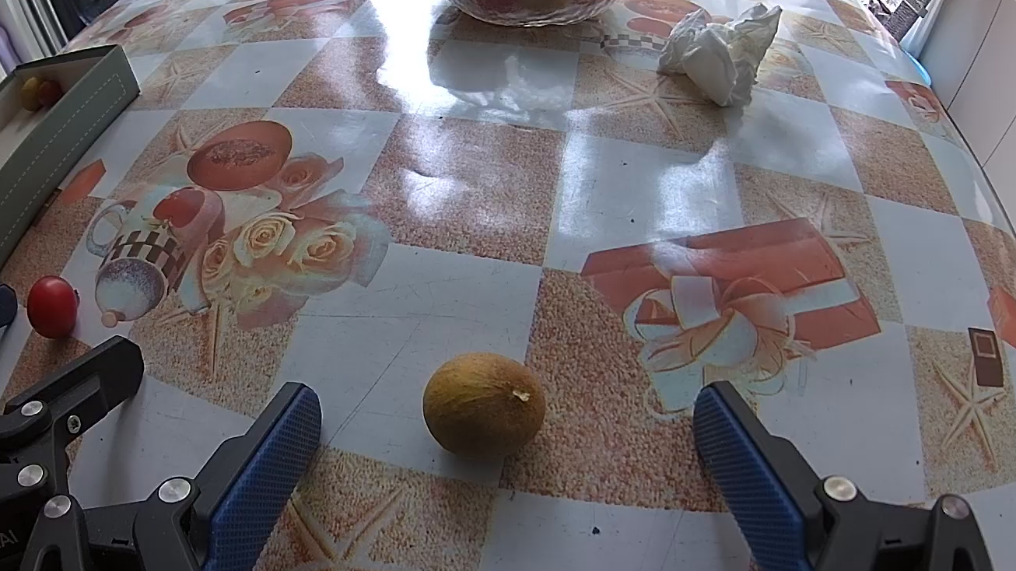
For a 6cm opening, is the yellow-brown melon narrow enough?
yes
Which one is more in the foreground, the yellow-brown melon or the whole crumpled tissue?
yellow-brown melon
